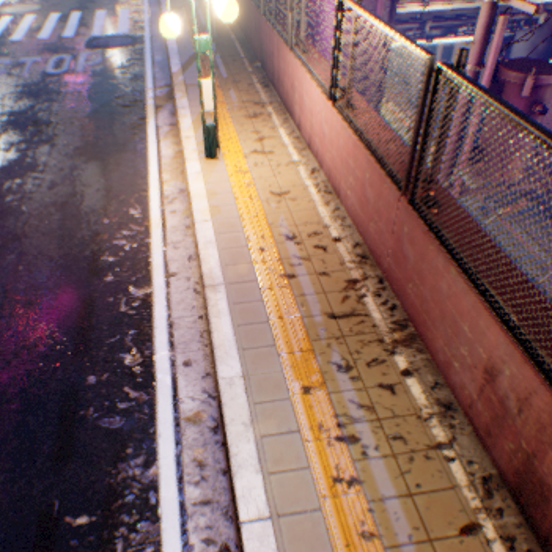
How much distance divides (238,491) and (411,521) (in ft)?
4.12

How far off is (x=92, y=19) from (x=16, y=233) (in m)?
12.6

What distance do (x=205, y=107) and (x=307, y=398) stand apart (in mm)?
4983

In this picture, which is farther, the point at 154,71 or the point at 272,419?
the point at 154,71

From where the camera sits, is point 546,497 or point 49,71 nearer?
point 546,497

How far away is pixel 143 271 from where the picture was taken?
6128 millimetres

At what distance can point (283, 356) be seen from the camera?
4.70 m

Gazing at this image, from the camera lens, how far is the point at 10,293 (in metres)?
5.76

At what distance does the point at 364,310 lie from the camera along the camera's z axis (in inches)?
207

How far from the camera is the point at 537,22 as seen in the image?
56.7 ft

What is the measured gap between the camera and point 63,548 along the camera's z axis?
340cm

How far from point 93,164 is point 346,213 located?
444cm

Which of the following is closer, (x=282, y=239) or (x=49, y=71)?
(x=282, y=239)

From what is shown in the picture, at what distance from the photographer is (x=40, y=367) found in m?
4.83

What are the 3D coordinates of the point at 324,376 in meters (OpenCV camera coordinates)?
(0.43, 0.94, 4.52)

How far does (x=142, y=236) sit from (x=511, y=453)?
505 cm

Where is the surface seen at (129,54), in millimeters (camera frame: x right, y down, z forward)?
(-3810, -5593, 13591)

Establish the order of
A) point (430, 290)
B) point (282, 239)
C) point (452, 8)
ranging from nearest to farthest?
point (430, 290), point (282, 239), point (452, 8)

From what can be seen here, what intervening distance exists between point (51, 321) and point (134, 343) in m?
1.05

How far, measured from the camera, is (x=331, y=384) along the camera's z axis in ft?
14.6

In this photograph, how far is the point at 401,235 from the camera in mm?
5091

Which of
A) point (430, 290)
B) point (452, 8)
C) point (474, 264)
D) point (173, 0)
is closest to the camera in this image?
point (474, 264)

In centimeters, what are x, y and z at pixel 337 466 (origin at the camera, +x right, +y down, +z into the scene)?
(47, 148, 376)
